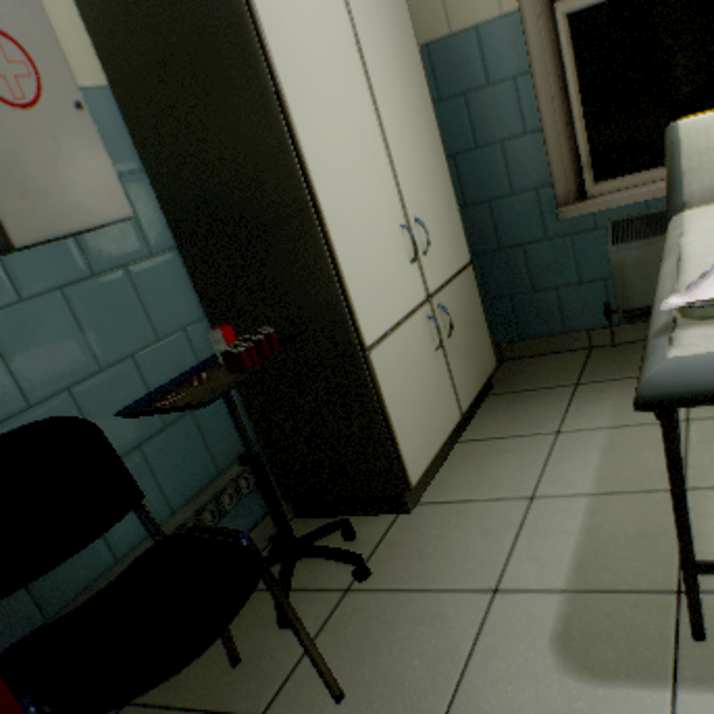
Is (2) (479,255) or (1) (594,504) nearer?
(1) (594,504)

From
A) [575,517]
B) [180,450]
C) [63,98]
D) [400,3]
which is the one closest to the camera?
[63,98]

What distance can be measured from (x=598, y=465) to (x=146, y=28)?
1.96m

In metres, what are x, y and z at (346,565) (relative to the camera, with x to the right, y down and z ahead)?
(-0.03, 0.71, 2.20)

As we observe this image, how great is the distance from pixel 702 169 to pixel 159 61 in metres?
1.90

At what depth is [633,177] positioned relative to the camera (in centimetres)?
320

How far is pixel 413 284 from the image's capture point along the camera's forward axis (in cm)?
260

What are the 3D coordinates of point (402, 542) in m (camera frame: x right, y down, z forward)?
(0.16, 0.65, 2.23)

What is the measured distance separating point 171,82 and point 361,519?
1.54 metres

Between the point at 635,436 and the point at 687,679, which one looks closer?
the point at 687,679

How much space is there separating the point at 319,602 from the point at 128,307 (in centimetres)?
109

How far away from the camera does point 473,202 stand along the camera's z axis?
3.49 meters

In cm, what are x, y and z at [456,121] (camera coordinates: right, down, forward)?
(51, -112, 339)

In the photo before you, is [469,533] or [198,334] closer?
[469,533]

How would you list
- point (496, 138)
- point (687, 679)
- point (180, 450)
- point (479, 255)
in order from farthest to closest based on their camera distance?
point (479, 255), point (496, 138), point (180, 450), point (687, 679)

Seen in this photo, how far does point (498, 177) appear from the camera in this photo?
3388 millimetres

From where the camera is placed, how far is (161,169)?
7.53 ft

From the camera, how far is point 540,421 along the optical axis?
2792mm

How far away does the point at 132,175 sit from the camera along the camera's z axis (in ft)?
7.58

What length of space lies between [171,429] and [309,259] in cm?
71

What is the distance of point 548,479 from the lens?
2.30 metres

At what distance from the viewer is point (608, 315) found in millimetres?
3313

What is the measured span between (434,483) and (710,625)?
1265 millimetres
